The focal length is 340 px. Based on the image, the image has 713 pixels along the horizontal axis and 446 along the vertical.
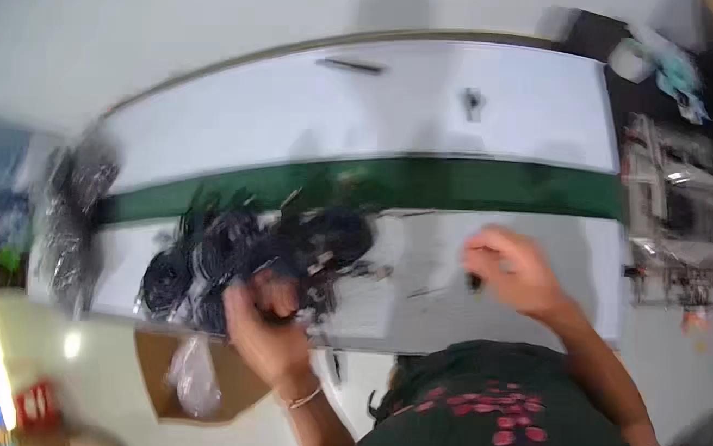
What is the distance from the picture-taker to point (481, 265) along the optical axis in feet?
1.046

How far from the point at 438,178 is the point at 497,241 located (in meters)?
0.266

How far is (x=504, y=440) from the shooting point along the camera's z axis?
0.646 ft

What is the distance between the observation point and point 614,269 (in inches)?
17.51

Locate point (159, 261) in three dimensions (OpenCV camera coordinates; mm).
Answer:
(-417, 63, 620)

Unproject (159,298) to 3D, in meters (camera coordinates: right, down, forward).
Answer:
(-0.418, 0.137, 0.609)

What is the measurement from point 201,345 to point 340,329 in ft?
2.099

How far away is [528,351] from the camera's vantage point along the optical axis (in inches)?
14.13

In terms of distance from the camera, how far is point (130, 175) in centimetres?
72.3

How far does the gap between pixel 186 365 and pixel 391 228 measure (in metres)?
0.792

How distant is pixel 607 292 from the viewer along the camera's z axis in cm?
44.7

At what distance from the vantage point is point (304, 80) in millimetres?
598

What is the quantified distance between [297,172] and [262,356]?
367mm

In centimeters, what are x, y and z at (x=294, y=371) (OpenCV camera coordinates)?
(-6.7, 14.9, 31.9)

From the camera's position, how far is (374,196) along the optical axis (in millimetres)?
557

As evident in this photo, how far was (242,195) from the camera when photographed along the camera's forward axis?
0.613 meters
